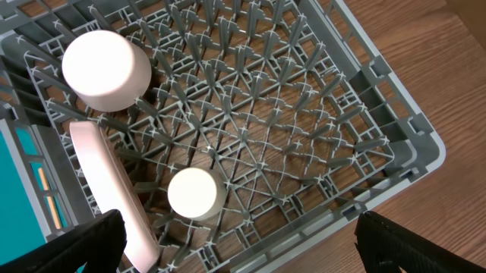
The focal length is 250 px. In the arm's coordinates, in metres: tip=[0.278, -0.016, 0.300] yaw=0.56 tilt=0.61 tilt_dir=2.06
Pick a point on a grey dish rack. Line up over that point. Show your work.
Grey dish rack: at (231, 124)
Where the gripper would land: (233, 191)
Error right in the picture ≈ -0.004 m
Error up in the picture ≈ 0.107 m
Picture right, in the arm's axes = (cos(yaw), sin(yaw)) = (cos(0.56), sin(0.56)) = (0.847, 0.531)
Picture up, in the arm's axes = (-sin(yaw), cos(yaw)) = (-0.531, 0.847)
Move = error right × picture right + error up × picture up = -0.004 × (0.847, 0.531) + 0.107 × (-0.531, 0.847) = (-0.060, 0.089) m
New position = tip + move = (0.278, -0.016) + (-0.060, 0.089) = (0.218, 0.073) m
Distance to move = √((-0.060)² + 0.089²) = 0.107 m
Already lined up (within 0.02 m)? 0.107 ≥ 0.02, so no
